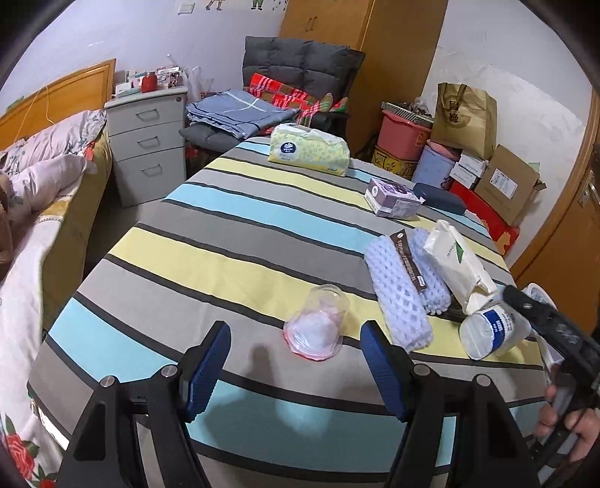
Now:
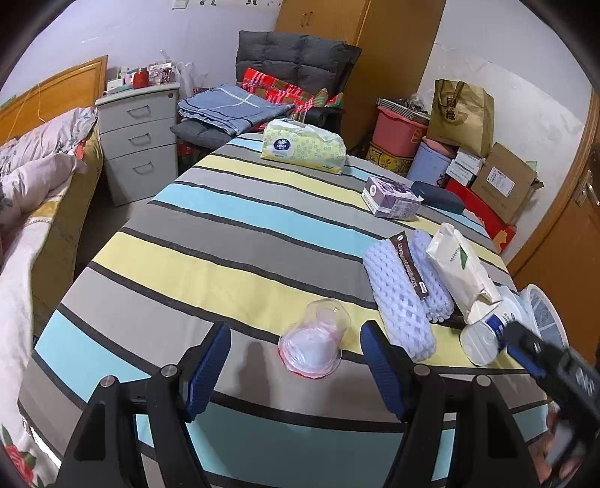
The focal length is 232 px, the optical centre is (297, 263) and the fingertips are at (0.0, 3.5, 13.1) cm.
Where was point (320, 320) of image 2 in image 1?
[322, 305]
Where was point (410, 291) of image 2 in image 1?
[407, 282]
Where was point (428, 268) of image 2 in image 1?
[427, 264]
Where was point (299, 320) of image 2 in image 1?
[303, 307]
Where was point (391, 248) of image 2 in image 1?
[389, 243]
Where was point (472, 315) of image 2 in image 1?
[470, 306]
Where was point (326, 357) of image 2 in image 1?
[328, 341]
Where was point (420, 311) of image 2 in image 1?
[417, 300]
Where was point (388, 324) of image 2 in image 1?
[386, 313]
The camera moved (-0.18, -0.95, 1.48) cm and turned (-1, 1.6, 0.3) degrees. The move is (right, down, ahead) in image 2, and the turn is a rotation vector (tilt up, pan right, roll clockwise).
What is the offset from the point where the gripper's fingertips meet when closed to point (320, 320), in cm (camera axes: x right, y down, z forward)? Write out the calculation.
In image 1: (322, 305)
Lens distortion: too large to triangulate
Estimated depth ≈ 14.1 cm
Right of the camera = (x - centre x) × depth / focal length = (320 - 297) × 14.1 / 232 = 1.4 cm
Down from the camera = (y - centre y) × depth / focal length = (320 - 263) × 14.1 / 232 = 3.5 cm
Offset = (right, down, depth) - fingertips = (1.4, 3.5, 14.1) - (0.0, 3.5, 13.1) = (1.4, 0.0, 1.0) cm
Between the fingers? maybe
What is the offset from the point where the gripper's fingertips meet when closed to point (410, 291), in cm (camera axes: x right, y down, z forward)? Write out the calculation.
In image 1: (407, 282)
Lens distortion: too large to triangulate
Estimated depth ≈ 16.6 cm
Right of the camera ≈ 8.8 cm
Down from the camera ≈ 2.2 cm
Offset = (right, down, depth) - fingertips = (8.8, 2.2, 16.6) - (0.0, 3.5, 13.1) = (8.8, -1.3, 3.5) cm
Between the fingers? no
